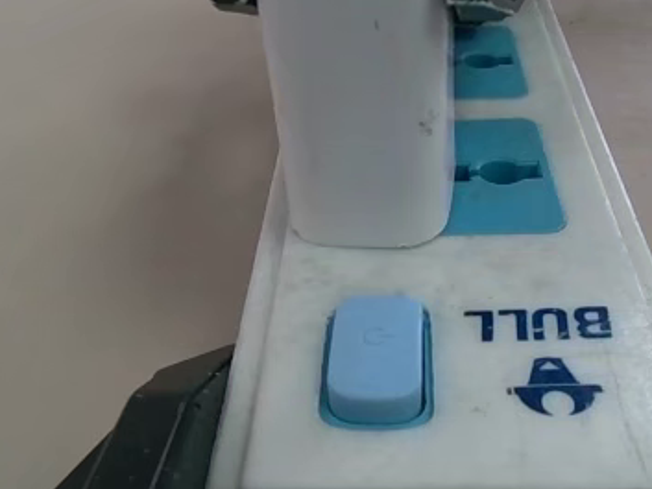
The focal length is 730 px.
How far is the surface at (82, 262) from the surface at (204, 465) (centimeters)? Around 8.9 cm.
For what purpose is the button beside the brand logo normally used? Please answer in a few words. Switching the power on or off
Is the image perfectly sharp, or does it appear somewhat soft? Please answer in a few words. Somewhat soft
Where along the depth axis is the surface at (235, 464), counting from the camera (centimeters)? Around 7.9 cm.
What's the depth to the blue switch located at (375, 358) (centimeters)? Around 8.4 cm.
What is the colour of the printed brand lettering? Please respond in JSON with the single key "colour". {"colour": "dark blue"}
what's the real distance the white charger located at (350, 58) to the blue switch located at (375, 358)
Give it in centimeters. Around 3.5 cm.
